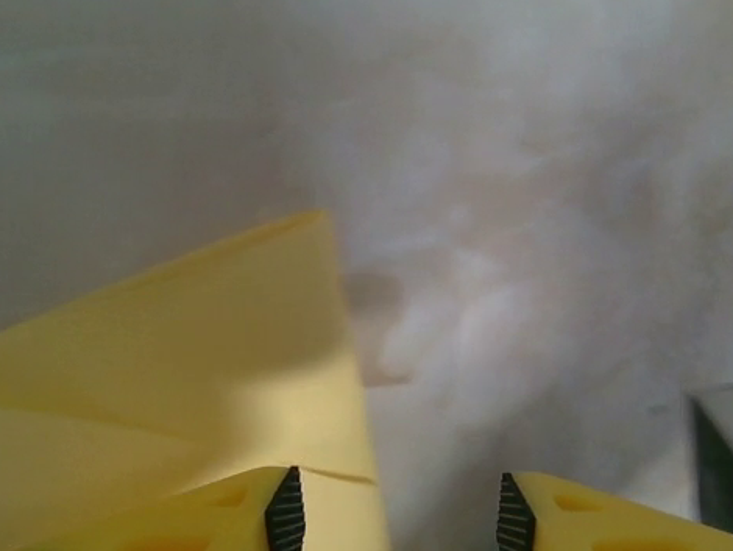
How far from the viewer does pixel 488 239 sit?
131 millimetres

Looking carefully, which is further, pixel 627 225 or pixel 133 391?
pixel 627 225

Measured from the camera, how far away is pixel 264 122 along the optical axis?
9.1 cm

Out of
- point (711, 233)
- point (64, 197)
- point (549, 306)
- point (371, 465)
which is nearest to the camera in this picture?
point (64, 197)

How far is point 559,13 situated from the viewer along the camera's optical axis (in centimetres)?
12.5

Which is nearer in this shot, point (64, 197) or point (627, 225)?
point (64, 197)

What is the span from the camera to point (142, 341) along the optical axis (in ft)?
0.293

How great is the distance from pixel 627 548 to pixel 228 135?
2.94 inches

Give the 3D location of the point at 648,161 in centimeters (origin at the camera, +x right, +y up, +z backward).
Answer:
(7.8, 3.1, -16.5)

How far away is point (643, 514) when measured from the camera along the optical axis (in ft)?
0.241

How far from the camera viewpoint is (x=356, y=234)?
108 mm

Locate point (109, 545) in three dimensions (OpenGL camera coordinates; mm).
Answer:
(-28, -30, -69)

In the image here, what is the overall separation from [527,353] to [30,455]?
0.364 feet

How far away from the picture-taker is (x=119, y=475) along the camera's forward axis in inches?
3.65

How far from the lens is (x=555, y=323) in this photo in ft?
0.518

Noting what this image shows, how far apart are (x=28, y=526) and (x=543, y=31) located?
0.124 meters

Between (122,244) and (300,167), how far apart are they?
0.095 feet

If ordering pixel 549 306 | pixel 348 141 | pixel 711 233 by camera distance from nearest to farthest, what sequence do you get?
pixel 348 141 < pixel 549 306 < pixel 711 233

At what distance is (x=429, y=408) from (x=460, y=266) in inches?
1.28

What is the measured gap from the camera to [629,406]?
0.202 meters

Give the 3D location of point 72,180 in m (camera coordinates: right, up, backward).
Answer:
(-0.036, 0.012, -0.078)

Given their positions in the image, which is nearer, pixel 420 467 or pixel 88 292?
pixel 88 292

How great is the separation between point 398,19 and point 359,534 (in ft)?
0.338
